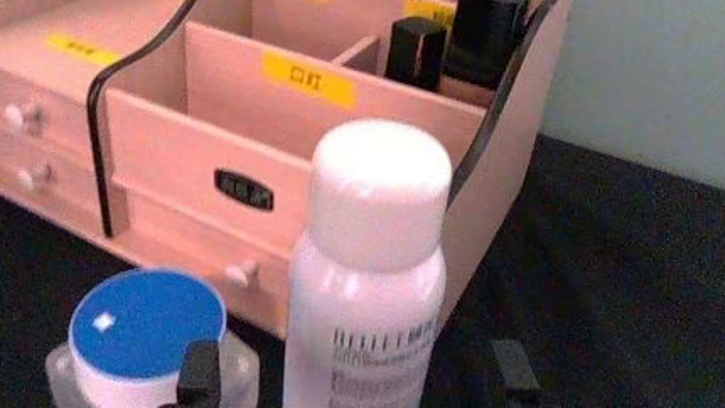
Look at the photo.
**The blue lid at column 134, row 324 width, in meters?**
Something like 0.052 m.

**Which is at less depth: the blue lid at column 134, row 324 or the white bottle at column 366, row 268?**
It's the white bottle.

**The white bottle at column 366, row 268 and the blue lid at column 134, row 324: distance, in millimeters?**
106 mm

